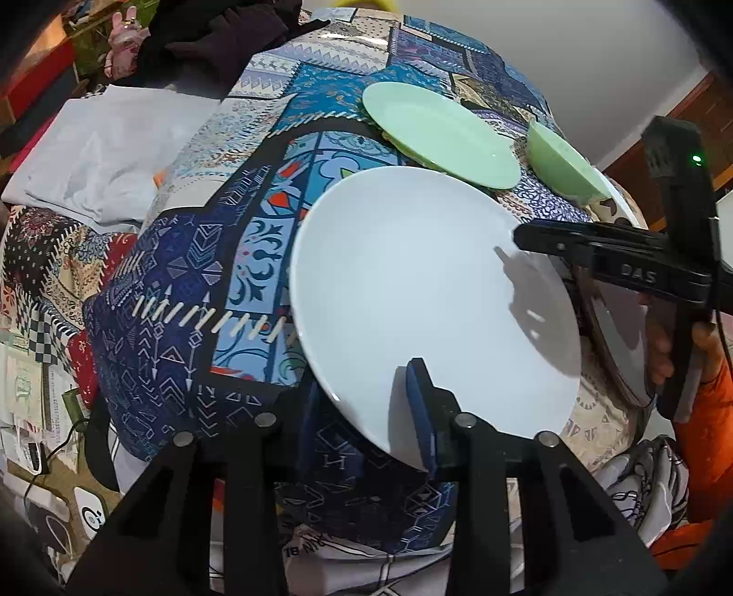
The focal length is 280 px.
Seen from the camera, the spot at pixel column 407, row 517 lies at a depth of 11.1 cm.
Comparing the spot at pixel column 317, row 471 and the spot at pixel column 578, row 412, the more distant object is the spot at pixel column 578, row 412.
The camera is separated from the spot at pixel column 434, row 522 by 11.1 cm.
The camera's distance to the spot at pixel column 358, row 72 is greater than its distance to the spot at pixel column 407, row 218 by 20.2 cm.
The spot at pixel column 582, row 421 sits 13.9 cm from the camera.
